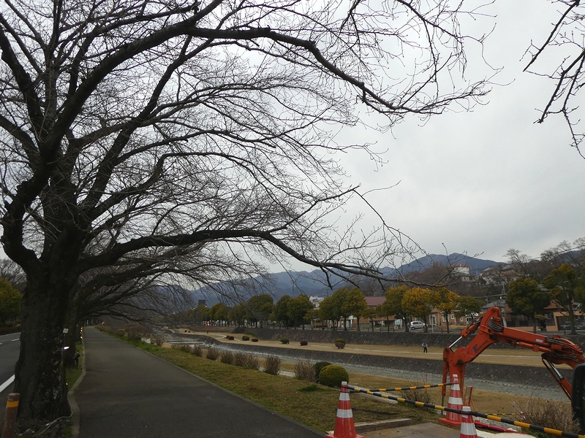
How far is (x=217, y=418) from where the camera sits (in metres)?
8.67

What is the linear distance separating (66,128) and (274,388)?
9.53 meters

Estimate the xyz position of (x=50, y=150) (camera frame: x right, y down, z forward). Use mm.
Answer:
(-3243, -924, 5758)

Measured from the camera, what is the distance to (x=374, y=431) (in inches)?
288

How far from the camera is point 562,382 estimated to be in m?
9.58

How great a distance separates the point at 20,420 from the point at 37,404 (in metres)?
0.31

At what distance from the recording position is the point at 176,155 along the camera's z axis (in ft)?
27.9

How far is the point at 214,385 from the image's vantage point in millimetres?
13234

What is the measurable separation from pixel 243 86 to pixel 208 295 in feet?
19.1

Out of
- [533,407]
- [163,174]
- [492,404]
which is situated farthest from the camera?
[492,404]

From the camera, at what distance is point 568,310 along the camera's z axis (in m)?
37.1

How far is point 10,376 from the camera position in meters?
16.5

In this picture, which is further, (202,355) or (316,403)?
(202,355)

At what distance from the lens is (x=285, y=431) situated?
7547 mm

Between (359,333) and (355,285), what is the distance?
43952mm

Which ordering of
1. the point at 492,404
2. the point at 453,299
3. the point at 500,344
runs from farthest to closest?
the point at 453,299, the point at 500,344, the point at 492,404

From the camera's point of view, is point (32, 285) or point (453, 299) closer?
point (32, 285)

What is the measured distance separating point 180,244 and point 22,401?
363 cm

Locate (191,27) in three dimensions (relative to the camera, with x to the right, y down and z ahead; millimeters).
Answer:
(-1274, -2432, 5453)

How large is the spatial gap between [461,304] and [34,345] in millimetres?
44019

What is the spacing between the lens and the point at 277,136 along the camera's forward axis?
781cm

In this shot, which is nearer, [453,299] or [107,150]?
[107,150]

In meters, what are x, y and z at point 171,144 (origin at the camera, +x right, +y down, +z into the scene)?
(-2.44, -1.50, 8.70)
